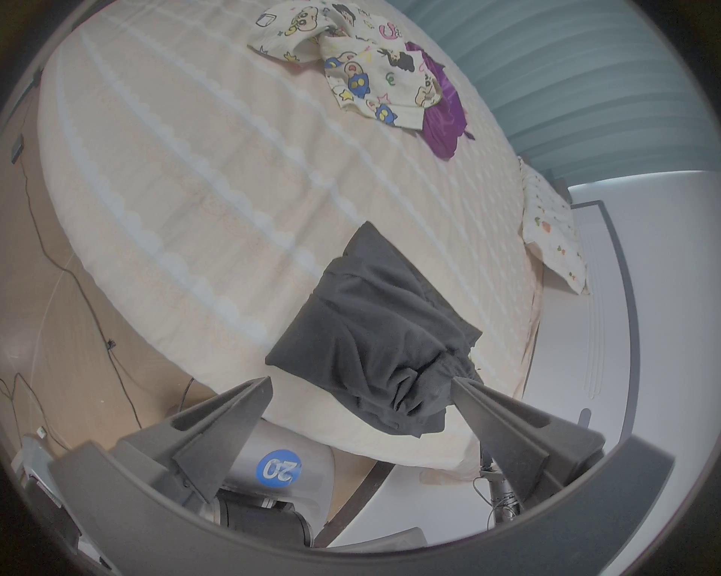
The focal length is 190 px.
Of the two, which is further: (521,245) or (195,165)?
(521,245)

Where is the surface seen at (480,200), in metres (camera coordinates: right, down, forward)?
(0.290, -0.211, 0.396)

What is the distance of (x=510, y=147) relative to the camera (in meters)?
0.751

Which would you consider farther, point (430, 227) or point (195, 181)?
point (430, 227)

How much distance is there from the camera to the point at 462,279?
12.73 inches

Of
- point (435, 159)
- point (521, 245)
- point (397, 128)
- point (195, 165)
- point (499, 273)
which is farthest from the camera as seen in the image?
point (521, 245)

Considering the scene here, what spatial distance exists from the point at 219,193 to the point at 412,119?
0.303 m

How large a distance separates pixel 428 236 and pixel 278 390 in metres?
0.273

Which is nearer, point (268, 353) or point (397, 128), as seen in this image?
point (268, 353)

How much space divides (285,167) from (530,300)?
902 millimetres

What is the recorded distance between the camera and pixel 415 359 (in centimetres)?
21.0

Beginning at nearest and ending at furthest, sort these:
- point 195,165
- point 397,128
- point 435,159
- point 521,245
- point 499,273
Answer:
point 195,165 < point 397,128 < point 435,159 < point 499,273 < point 521,245

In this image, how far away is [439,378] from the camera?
20.7cm

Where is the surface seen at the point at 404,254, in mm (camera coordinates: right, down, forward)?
(58, -44, 248)

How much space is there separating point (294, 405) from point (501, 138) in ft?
4.003

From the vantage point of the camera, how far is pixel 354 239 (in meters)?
0.202

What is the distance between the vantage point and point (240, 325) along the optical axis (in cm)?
14.7

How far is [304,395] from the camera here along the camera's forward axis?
0.173 metres

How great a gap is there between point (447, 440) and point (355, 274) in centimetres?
37.9

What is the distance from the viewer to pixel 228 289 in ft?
0.470

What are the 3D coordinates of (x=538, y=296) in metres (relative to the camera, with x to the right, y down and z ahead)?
(0.779, 0.037, 0.663)

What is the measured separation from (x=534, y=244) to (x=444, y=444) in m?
0.712

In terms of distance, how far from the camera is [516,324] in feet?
1.650
